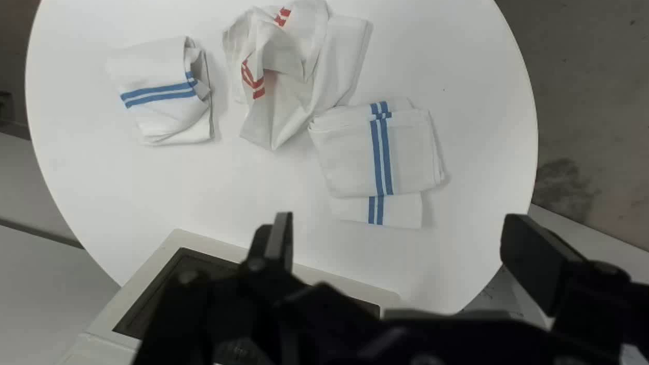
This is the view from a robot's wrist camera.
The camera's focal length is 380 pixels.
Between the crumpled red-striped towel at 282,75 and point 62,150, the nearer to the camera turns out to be the crumpled red-striped towel at 282,75.
